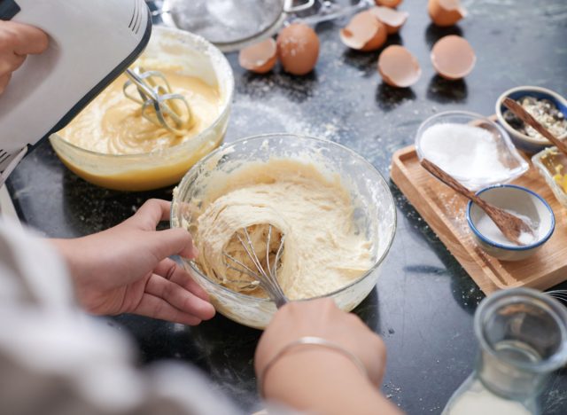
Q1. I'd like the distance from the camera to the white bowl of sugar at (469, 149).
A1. about 92.5 centimeters

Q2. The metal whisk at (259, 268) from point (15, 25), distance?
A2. about 29.4 centimeters

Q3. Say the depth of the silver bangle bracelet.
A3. about 60.3 centimeters

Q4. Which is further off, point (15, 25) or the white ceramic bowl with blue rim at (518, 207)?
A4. the white ceramic bowl with blue rim at (518, 207)

